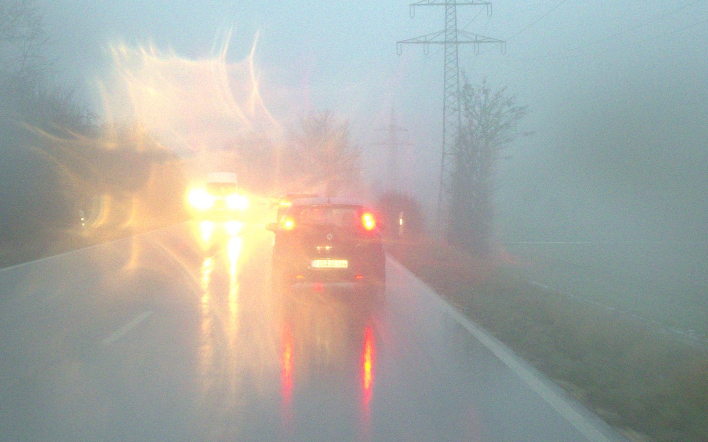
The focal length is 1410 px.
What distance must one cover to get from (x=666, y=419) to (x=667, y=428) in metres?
0.07

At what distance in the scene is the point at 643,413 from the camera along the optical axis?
9.78 m

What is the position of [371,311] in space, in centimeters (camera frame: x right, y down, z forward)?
(24, 125, 1958)

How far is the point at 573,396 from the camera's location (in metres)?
10.7

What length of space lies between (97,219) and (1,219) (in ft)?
48.5

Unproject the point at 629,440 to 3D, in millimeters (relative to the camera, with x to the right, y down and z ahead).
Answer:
(1719, 1365, 8855)

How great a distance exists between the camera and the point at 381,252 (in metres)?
19.8

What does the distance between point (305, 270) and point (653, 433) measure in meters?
10.8

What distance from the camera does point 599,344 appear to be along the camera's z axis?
13.7m

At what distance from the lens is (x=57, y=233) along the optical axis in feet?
183

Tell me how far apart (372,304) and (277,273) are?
55.0 inches

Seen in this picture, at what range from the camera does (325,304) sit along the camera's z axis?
64.3ft

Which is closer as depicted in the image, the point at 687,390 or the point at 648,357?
the point at 687,390

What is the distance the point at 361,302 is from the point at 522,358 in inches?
262

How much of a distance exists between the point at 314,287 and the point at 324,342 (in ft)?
2.53

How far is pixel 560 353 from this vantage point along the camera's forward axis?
44.4 ft

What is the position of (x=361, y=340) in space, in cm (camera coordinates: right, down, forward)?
(10, 165, 1960)

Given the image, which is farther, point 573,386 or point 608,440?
point 573,386

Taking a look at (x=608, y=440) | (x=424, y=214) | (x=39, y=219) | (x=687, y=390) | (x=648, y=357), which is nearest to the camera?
(x=608, y=440)

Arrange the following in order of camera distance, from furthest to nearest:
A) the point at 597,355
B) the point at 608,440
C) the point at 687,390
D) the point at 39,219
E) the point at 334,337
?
the point at 39,219
the point at 334,337
the point at 597,355
the point at 687,390
the point at 608,440

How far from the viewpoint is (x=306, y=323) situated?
19592 millimetres

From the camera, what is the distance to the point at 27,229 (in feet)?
181

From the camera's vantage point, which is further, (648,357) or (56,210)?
(56,210)
